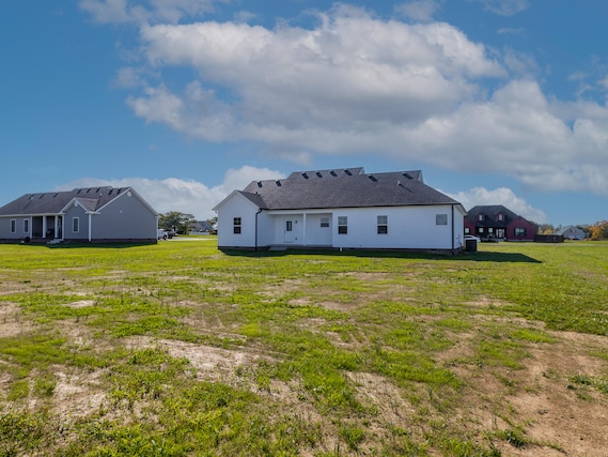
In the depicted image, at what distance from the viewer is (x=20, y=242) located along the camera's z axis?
140 ft

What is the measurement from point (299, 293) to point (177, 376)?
5.87 meters

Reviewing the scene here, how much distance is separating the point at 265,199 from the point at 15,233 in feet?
103

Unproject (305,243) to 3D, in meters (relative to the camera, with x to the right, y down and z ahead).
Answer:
(0.08, 1.13, 30.30)

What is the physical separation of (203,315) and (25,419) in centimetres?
415

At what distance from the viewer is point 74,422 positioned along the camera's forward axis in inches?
149

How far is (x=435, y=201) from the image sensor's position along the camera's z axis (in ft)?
85.2

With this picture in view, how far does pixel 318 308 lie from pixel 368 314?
108 cm

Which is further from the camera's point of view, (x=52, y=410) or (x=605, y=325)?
(x=605, y=325)

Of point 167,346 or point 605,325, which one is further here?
point 605,325

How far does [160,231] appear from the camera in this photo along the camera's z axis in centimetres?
5755

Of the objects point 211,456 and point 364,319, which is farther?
point 364,319

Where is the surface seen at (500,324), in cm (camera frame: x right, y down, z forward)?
(365, 179, 750)

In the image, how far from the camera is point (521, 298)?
1012 cm

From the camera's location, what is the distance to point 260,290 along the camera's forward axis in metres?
11.0

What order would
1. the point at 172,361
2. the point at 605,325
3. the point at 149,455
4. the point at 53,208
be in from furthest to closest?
1. the point at 53,208
2. the point at 605,325
3. the point at 172,361
4. the point at 149,455

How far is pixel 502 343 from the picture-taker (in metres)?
6.38

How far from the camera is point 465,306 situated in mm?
9084

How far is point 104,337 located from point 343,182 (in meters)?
26.7

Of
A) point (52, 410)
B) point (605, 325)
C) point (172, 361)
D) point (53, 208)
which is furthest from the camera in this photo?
point (53, 208)

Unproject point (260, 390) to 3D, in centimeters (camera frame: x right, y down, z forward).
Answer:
(-49, 180, 450)

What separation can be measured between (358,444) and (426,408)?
1.02 m

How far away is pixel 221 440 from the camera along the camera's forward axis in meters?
3.52
